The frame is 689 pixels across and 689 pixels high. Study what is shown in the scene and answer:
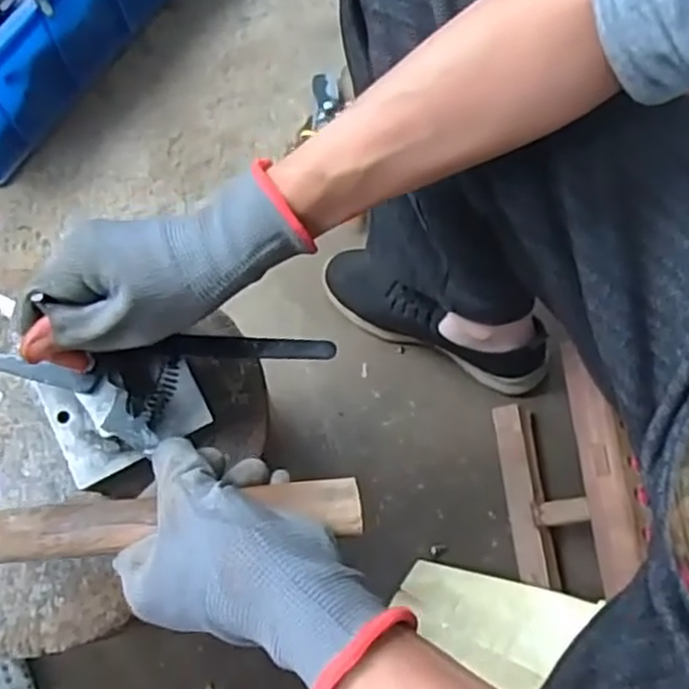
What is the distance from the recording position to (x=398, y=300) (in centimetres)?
69.6

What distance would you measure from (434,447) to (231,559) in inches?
18.26

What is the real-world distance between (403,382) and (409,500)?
118mm

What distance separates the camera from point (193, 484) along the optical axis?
317 millimetres

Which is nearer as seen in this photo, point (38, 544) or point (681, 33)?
point (681, 33)

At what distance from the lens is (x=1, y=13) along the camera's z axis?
0.732 m

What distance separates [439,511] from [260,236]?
455 mm

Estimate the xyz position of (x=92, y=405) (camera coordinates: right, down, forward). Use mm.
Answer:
(-131, 31, 371)

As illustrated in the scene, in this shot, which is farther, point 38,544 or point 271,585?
point 38,544

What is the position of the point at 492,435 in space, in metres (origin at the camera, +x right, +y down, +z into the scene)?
(0.148, 0.090, 0.733)

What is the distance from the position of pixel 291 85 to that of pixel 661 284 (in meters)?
0.555

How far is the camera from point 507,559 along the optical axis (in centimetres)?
69.7

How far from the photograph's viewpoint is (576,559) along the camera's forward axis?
0.688 m

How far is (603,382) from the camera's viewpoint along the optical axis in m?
0.466

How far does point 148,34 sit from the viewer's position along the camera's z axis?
0.858m

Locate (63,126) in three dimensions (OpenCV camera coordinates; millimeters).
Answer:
(-331, -257, 829)

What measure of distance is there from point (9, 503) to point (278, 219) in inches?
9.30

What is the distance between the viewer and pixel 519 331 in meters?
0.654

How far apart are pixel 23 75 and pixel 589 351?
0.660m

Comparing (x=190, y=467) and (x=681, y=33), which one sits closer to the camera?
(x=681, y=33)

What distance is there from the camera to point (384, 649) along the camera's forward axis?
0.278 metres
